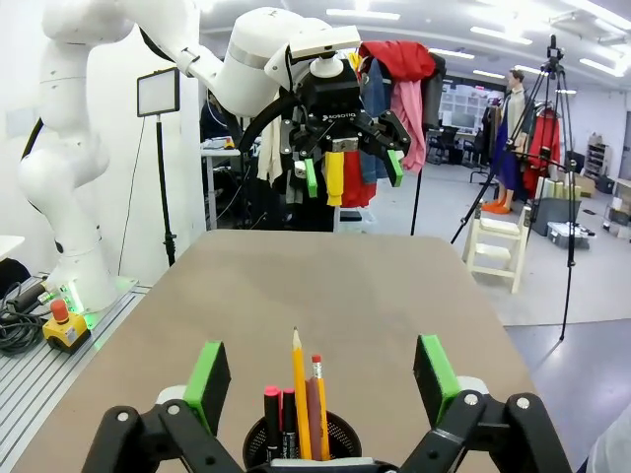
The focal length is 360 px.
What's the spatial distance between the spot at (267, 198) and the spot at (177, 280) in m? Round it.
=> Just about 2.5 metres.
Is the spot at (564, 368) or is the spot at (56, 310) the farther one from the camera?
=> That would be the spot at (564, 368).
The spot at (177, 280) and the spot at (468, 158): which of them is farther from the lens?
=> The spot at (468, 158) is farther.
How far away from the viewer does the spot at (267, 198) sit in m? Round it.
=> The spot at (267, 198) sits about 3.1 metres away.
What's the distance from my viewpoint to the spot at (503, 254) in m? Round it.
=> It's about 2.6 metres away.
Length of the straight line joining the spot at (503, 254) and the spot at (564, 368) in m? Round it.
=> Around 1.1 metres.
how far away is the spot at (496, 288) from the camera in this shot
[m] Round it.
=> Approximately 2.5 metres.
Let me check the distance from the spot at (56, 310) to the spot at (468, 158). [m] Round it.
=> Somewhere around 5.9 metres.
